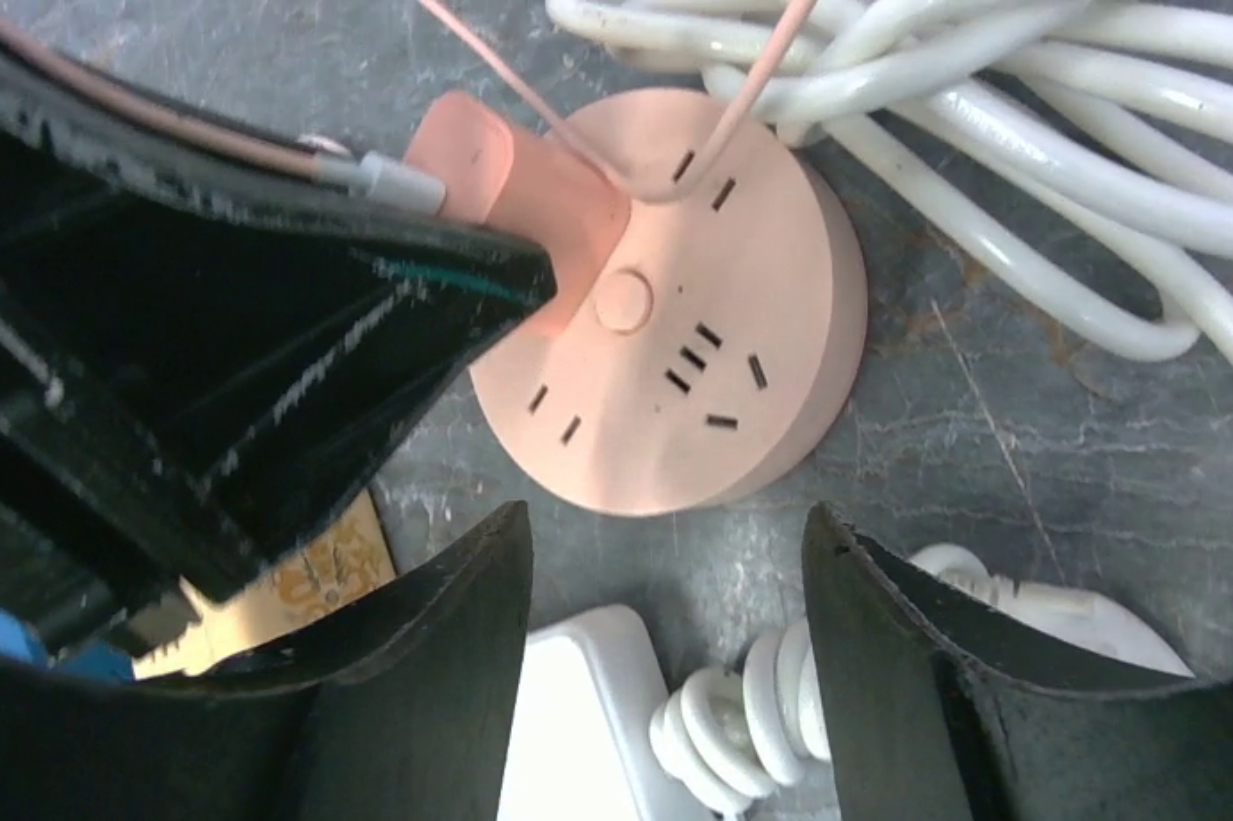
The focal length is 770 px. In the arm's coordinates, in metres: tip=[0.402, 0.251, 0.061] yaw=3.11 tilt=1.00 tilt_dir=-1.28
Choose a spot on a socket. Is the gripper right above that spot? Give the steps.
Socket: at (654, 408)
Spot straight below the gripper: (728, 507)
Offset right in the picture ≈ -0.015 m
Offset up in the picture ≈ 0.023 m
Picture right, in the arm's axes = (cos(yaw), sin(yaw)) = (cos(3.11), sin(3.11)) = (-1.000, 0.032)
Picture up, in the arm's axes = (-sin(yaw), cos(yaw)) = (-0.032, -1.000)
Move = offset right × picture right + offset up × picture up = -0.015 × (-1.000, 0.032) + 0.023 × (-0.032, -1.000) = (0.014, -0.023) m
Target = tip + move = (0.402, 0.251) + (0.014, -0.023) = (0.416, 0.228) m
Length of the move = √(0.014² + (-0.023)²) = 0.027 m
Lined up (within 0.02 m)? 0.027 ≥ 0.02, so no
